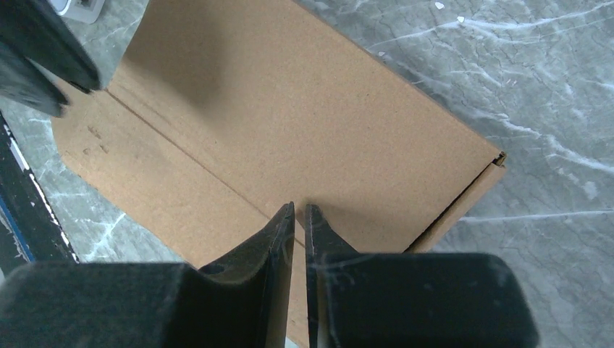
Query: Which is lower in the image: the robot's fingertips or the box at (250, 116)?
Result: In the image, the robot's fingertips appear lower than the box at (250, 116).
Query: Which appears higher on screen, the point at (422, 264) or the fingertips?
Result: The fingertips are higher in the shot.
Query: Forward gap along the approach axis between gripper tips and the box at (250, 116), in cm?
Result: 3.6 cm forward.
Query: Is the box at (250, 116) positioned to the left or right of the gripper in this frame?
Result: Easy: left.
